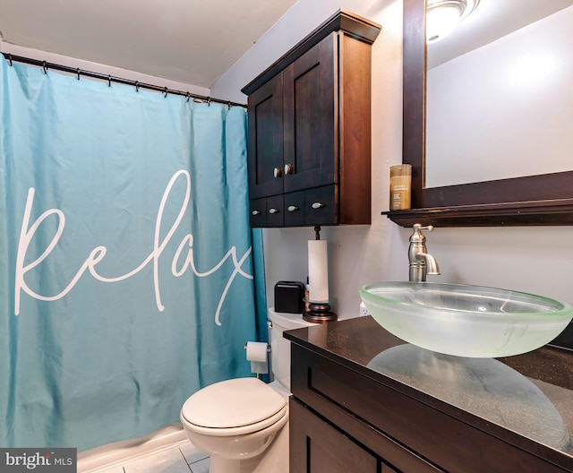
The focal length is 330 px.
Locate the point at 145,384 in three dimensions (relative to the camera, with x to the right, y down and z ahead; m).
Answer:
(-0.70, 0.73, 1.62)

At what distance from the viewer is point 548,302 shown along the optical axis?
2.22 feet

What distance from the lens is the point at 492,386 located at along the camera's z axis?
565mm

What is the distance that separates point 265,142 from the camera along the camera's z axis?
1.54 m

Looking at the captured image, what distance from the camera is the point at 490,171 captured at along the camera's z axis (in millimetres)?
901

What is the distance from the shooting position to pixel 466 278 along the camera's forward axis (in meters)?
0.96

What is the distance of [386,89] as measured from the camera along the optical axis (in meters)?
1.19

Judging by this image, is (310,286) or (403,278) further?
(310,286)

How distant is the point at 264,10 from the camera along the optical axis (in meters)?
1.70

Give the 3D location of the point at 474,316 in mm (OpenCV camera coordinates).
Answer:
(320, 136, 556)

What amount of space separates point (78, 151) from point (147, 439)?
4.81 feet

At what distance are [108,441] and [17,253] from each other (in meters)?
0.97

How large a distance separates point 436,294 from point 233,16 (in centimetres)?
172

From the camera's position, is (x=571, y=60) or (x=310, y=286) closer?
(x=571, y=60)

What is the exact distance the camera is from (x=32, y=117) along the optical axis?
141 cm

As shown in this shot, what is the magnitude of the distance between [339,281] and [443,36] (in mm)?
946

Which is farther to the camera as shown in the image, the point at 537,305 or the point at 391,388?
the point at 537,305

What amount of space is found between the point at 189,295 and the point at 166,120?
900 mm

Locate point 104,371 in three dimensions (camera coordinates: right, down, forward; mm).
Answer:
(-856, 633, 1539)

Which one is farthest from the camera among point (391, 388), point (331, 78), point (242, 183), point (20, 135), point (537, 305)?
point (242, 183)

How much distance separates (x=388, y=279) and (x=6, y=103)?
1.69 m

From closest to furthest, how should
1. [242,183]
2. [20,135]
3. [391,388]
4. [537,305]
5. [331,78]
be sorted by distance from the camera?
[391,388] < [537,305] < [331,78] < [20,135] < [242,183]

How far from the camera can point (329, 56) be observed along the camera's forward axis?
1.14 meters
